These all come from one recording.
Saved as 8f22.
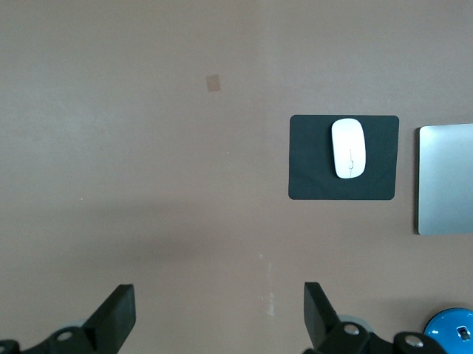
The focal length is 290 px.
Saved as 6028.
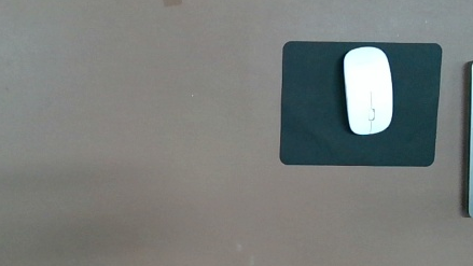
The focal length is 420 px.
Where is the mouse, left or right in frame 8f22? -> right
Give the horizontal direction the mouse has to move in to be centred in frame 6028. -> left
